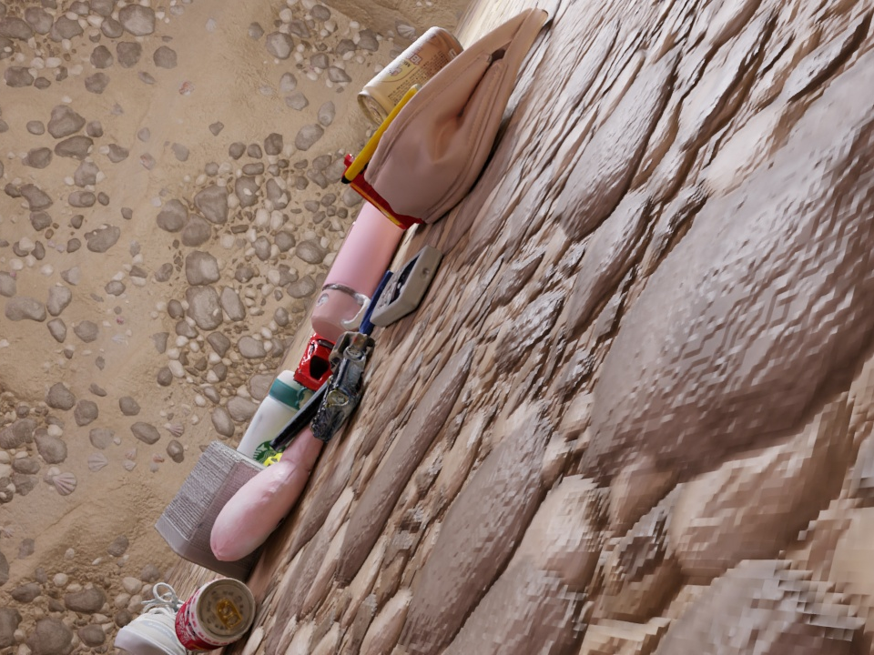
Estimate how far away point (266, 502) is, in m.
0.786
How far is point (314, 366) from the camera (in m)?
1.040
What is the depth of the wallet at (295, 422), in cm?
87.1
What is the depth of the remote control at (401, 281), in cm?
77.2
